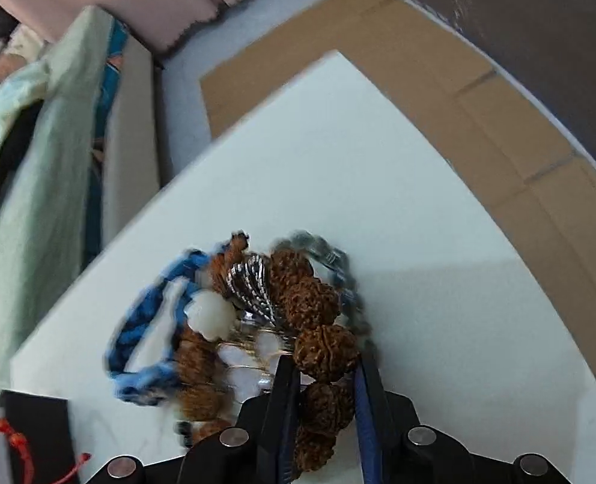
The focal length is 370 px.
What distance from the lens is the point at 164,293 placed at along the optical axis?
18.2cm

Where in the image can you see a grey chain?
(318,243)

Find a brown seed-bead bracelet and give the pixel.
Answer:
[315,304]

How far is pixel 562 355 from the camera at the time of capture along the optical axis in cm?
9.5

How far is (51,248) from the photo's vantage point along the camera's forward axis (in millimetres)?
467

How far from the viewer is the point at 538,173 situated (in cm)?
53.1

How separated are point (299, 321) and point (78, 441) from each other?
22.0 cm

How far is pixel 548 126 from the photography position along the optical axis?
0.546m

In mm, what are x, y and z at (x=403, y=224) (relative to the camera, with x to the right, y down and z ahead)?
(42, -7, 144)

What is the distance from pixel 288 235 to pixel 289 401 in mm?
91

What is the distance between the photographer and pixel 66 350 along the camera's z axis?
24.8 cm

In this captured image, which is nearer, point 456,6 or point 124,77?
point 456,6

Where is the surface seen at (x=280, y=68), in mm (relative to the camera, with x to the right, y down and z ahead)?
(-57, -501, 983)

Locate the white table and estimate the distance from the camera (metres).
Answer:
[437, 196], 0.140 metres

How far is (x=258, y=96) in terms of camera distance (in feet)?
3.214

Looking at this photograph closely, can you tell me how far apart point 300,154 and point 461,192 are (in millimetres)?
84

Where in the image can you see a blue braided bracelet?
[145, 335]

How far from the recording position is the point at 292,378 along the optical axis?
0.105m

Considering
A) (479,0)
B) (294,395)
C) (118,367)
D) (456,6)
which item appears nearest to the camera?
(294,395)

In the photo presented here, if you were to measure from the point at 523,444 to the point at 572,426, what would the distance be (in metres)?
0.018

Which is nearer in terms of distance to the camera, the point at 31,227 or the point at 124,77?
the point at 31,227
